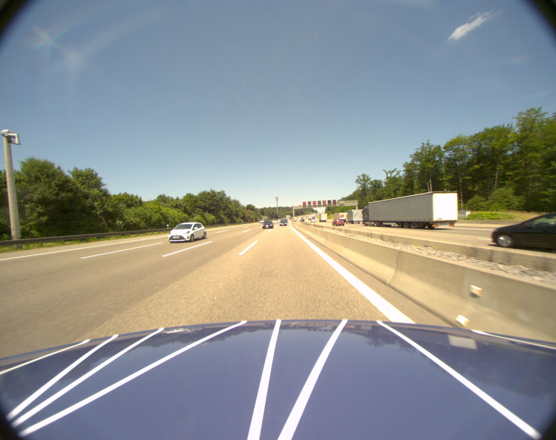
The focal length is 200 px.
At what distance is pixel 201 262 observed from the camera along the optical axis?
8.16 metres

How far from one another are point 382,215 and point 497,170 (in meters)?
55.1

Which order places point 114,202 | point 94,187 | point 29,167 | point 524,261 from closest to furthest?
1. point 524,261
2. point 29,167
3. point 94,187
4. point 114,202

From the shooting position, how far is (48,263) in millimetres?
8588

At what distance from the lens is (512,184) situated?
44.7 meters

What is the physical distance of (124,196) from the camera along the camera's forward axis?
105ft

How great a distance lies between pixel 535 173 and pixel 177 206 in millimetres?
73039

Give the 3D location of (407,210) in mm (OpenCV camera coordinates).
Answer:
(16084, -1458, 24494)

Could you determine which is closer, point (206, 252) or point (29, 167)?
point (206, 252)

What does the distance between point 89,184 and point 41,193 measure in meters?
8.34

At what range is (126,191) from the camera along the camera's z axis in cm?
3328

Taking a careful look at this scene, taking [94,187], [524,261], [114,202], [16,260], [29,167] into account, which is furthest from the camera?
[114,202]

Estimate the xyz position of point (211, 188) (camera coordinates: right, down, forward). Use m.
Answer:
(-23.21, -11.46, 67.16)

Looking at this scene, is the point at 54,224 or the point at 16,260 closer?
the point at 16,260

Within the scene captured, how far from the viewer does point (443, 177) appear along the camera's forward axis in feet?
233

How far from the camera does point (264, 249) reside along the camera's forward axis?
11.1 m

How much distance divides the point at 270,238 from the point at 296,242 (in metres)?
3.73

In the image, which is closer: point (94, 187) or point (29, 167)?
point (29, 167)

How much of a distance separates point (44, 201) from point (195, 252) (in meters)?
20.9

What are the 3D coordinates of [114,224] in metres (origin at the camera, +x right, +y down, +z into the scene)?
(-21.94, 0.27, 25.99)

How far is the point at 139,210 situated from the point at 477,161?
96581 mm

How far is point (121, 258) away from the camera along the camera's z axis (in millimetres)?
9415

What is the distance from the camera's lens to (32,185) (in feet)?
61.8
